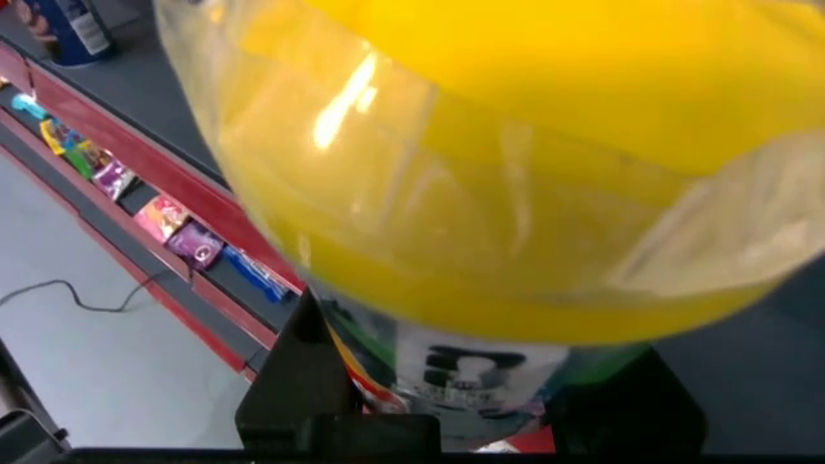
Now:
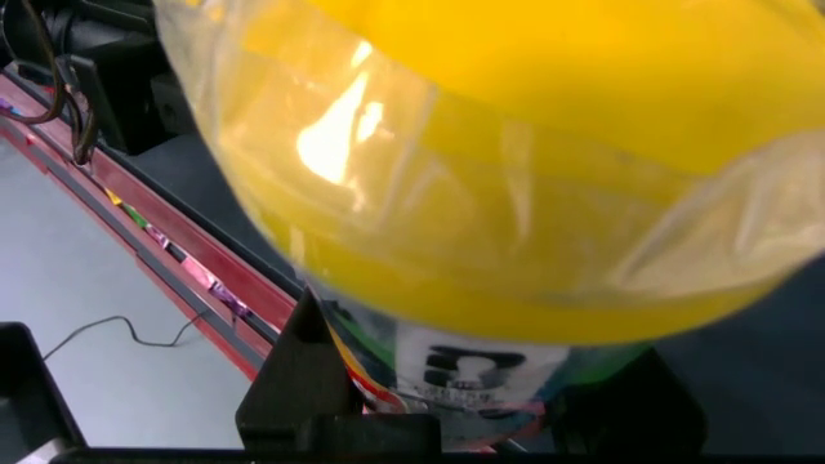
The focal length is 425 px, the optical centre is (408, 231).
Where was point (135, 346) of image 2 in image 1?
[79, 312]
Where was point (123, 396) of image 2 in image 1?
[65, 362]
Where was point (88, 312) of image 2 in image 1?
[22, 276]
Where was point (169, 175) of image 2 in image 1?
[126, 100]
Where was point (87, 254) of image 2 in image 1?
[20, 215]
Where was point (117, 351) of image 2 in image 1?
[58, 316]
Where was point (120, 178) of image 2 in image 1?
[69, 103]
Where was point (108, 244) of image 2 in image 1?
[46, 204]
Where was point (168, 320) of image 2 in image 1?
[115, 284]
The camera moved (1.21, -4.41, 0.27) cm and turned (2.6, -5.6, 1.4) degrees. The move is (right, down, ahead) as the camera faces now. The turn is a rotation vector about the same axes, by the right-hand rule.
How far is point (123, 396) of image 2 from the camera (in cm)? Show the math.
Match in image 1: (65, 362)
Lens distortion: small
With the camera's turn undone = (65, 362) rotated by (-2.6, 5.6, -1.4) degrees = (128, 381)
Parallax in y = 381 − 396 = -15 px
Pixels from centre = 381 − 231 = 150 px
Depth = (focal length × move down − pixels from centre × move ahead) ÷ parallax = (425 × (-4.41) − 150 × 0.27) ÷ (-15) = (-1874.25 − 40.5) ÷ (-15) = -1914.75 ÷ (-15) = 127.7 cm
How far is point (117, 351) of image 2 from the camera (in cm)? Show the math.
Match in image 1: (58, 316)
Lens distortion: small
With the camera's turn undone = (58, 316) rotated by (-2.6, 5.6, -1.4) degrees = (122, 337)
Parallax in y = 337 − 351 = -14 px
Pixels from centre = 337 − 231 = 106 px
Depth = (focal length × move down − pixels from centre × move ahead) ÷ parallax = (425 × (-4.41) − 106 × 0.27) ÷ (-14) = (-1874.25 − 28.62) ÷ (-14) = -1902.87 ÷ (-14) = 135.9 cm
